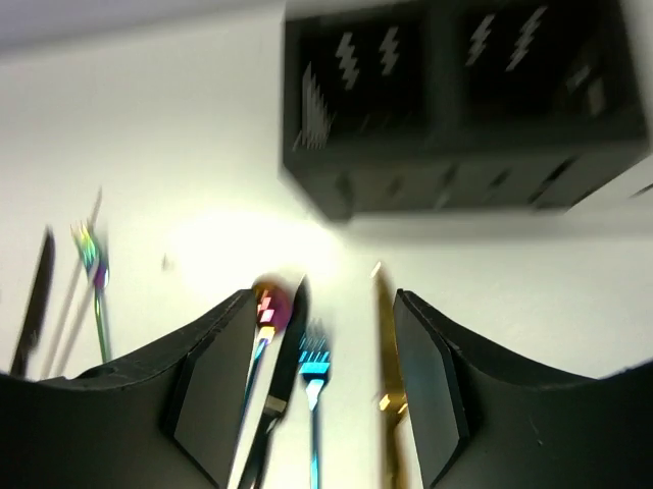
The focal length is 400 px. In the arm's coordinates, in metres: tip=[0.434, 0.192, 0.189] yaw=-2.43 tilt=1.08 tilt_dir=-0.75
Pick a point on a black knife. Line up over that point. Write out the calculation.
Black knife: at (283, 358)
Spot straight below the gripper: (372, 315)
Error right in the image ~ -0.074 m
Error up in the image ~ -0.034 m
Image right, in the arm's axes = (cos(yaw), sin(yaw)) = (cos(-2.43), sin(-2.43)) = (-0.757, -0.653)
Image up, in the arm's axes = (-sin(yaw), cos(yaw)) = (0.653, -0.757)
Move = error right * image right + error up * image up = -0.074 * (-0.757, -0.653) + (-0.034) * (0.653, -0.757) = (0.034, 0.074) m
New position = tip + move = (0.434, 0.192) + (0.034, 0.074) = (0.468, 0.266) m
Length of the move = sqrt(0.034**2 + 0.074**2) = 0.081 m
Lined up to begin with (within 0.02 m)? 0.081 >= 0.02, so no
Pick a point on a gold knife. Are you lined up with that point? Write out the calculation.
Gold knife: at (388, 342)
Spot straight below the gripper: (372, 315)
Error right in the image ~ 0.012 m
Error up in the image ~ -0.021 m
Image right, in the arm's axes = (cos(yaw), sin(yaw)) = (cos(-2.43), sin(-2.43)) = (-0.757, -0.653)
Image up, in the arm's axes = (-sin(yaw), cos(yaw)) = (0.653, -0.757)
Move = error right * image right + error up * image up = 0.012 * (-0.757, -0.653) + (-0.021) * (0.653, -0.757) = (-0.023, 0.008) m
New position = tip + move = (0.434, 0.192) + (-0.023, 0.008) = (0.411, 0.200) m
Length of the move = sqrt((-0.023)**2 + 0.008**2) = 0.024 m
Lined up (within 0.02 m)? 0.024 >= 0.02, so no
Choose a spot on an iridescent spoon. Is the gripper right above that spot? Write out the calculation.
Iridescent spoon: at (268, 304)
Spot straight below the gripper: (372, 315)
Error right in the image ~ -0.079 m
Error up in the image ~ 0.009 m
Image right, in the arm's axes = (cos(yaw), sin(yaw)) = (cos(-2.43), sin(-2.43)) = (-0.757, -0.653)
Image up, in the arm's axes = (-sin(yaw), cos(yaw)) = (0.653, -0.757)
Move = error right * image right + error up * image up = -0.079 * (-0.757, -0.653) + 0.009 * (0.653, -0.757) = (0.066, 0.045) m
New position = tip + move = (0.434, 0.192) + (0.066, 0.045) = (0.500, 0.237) m
Length of the move = sqrt(0.066**2 + 0.045**2) = 0.080 m
Lined up (within 0.02 m)? 0.080 >= 0.02, so no
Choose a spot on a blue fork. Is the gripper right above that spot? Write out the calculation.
Blue fork: at (313, 379)
Spot straight below the gripper: (372, 315)
Error right in the image ~ -0.048 m
Error up in the image ~ -0.051 m
Image right, in the arm's axes = (cos(yaw), sin(yaw)) = (cos(-2.43), sin(-2.43)) = (-0.757, -0.653)
Image up, in the arm's axes = (-sin(yaw), cos(yaw)) = (0.653, -0.757)
Move = error right * image right + error up * image up = -0.048 * (-0.757, -0.653) + (-0.051) * (0.653, -0.757) = (0.003, 0.070) m
New position = tip + move = (0.434, 0.192) + (0.003, 0.070) = (0.437, 0.262) m
Length of the move = sqrt(0.003**2 + 0.070**2) = 0.070 m
Lined up (within 0.02 m)? 0.070 >= 0.02, so no
